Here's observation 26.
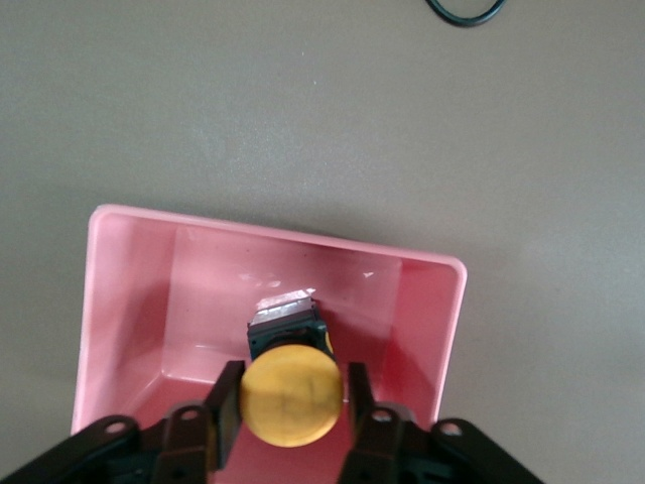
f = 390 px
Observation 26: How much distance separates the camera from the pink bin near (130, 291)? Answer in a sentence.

From where the picture was taken, the pink bin near (130, 291) is about 17.2 centimetres away.

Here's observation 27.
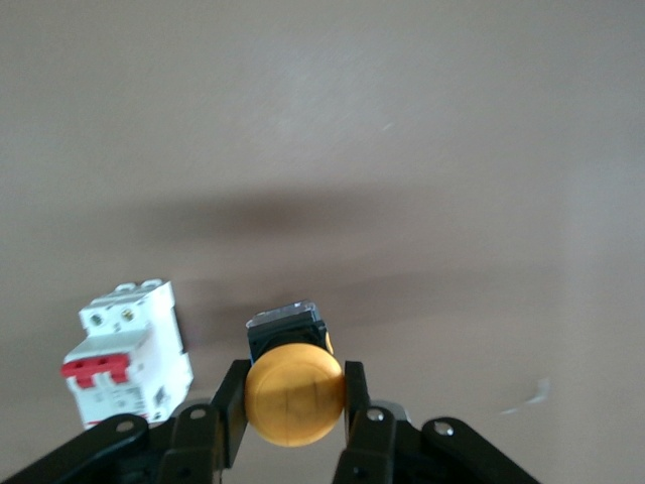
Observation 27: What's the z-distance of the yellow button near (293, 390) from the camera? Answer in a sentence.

From the lens, the yellow button near (293, 390) is about 14.3 centimetres away.

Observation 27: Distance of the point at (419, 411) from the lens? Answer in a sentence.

The point at (419, 411) is at a depth of 29.0 centimetres.

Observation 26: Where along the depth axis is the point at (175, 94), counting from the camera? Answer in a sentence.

The point at (175, 94) is at a depth of 20.5 centimetres.

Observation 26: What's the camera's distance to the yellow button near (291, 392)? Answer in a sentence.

The yellow button near (291, 392) is at a depth of 14.3 centimetres.

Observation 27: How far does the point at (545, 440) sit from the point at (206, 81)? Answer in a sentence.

A string stretched from the point at (206, 81) to the point at (545, 440) would measure 35.7 centimetres.

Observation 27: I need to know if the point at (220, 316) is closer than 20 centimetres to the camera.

no

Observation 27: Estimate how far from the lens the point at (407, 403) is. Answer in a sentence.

The depth of the point at (407, 403) is 28.8 centimetres.

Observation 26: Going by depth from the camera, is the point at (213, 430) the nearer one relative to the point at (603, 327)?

yes

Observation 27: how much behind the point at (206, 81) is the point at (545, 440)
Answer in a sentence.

The depth of the point at (545, 440) exceeds that of the point at (206, 81) by 6.9 centimetres.

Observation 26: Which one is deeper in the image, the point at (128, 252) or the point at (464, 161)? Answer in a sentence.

Of the pair the point at (464, 161) and the point at (128, 252), the one farther out is the point at (464, 161).

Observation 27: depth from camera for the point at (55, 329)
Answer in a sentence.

The point at (55, 329) lies at roughly 26.0 centimetres from the camera.

